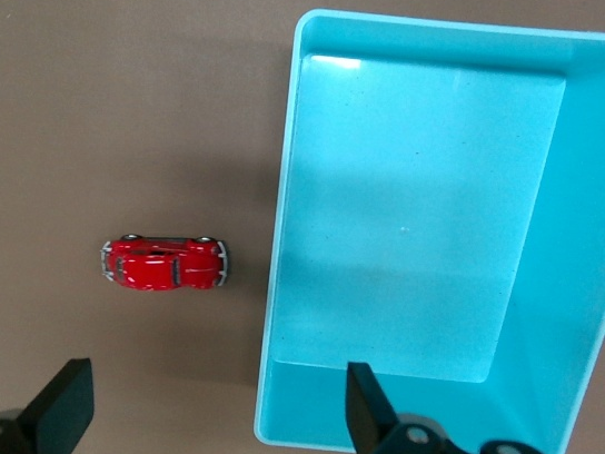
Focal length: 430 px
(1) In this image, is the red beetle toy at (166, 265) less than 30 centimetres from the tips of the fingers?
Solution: Yes
